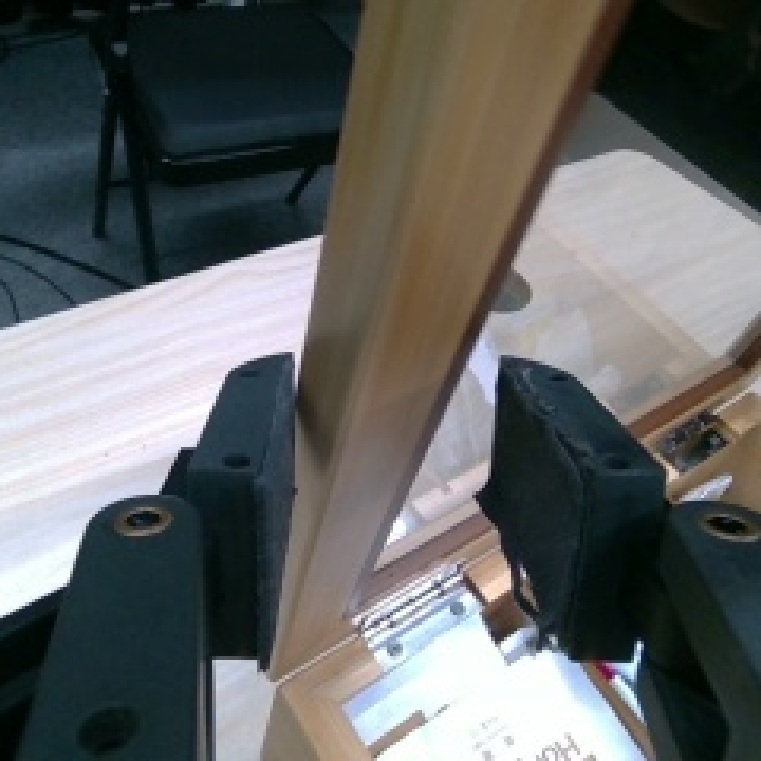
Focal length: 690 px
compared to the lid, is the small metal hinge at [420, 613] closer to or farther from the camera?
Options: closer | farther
farther
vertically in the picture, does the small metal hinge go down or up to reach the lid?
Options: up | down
up
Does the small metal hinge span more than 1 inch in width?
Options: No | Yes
No
